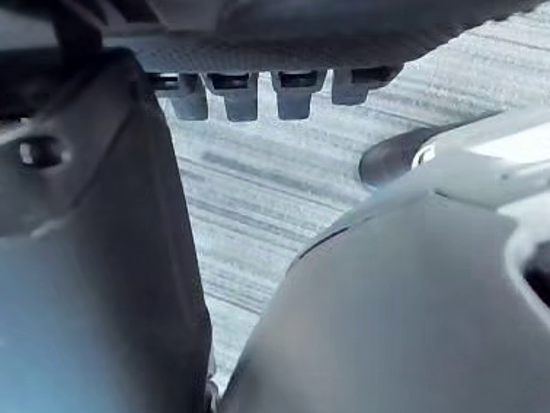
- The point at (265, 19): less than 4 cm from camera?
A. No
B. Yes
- A.
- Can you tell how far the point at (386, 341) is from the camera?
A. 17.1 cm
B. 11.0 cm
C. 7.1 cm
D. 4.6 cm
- C.
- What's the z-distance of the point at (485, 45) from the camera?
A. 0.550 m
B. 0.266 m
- A.
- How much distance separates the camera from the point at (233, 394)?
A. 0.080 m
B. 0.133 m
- A.
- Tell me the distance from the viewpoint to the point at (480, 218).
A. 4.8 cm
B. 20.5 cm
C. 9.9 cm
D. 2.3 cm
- C.
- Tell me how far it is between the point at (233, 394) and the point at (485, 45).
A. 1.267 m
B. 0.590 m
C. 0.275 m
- B.
